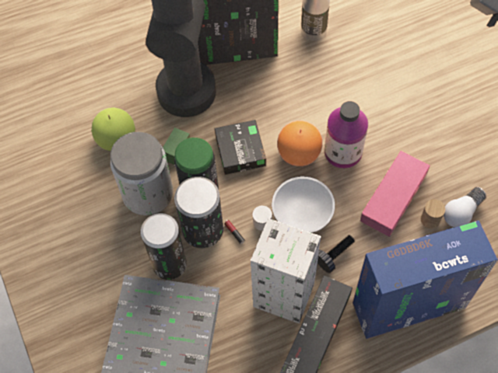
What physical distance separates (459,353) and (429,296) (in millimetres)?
1043

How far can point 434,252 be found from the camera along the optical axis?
103.7cm

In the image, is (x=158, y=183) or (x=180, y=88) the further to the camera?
(x=180, y=88)

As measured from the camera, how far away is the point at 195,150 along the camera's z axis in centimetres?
119.8

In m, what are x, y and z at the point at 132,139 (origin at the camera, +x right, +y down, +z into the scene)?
(-0.174, -0.070, 1.198)

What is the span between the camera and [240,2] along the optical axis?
1283 millimetres

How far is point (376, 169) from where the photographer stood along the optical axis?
4.313 feet

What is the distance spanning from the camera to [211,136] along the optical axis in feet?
4.434

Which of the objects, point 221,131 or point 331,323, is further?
point 221,131

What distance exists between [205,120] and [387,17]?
390 mm

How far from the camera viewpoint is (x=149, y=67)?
1419 mm

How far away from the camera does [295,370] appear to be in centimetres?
112.8

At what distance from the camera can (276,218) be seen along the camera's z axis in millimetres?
1248

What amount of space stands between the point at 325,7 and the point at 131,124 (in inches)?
15.16

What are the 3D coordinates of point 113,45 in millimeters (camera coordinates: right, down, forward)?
(-244, -254, 1444)

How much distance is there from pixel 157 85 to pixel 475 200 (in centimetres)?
55.3

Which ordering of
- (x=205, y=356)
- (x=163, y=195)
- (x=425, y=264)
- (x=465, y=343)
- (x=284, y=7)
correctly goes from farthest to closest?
1. (x=465, y=343)
2. (x=284, y=7)
3. (x=163, y=195)
4. (x=205, y=356)
5. (x=425, y=264)
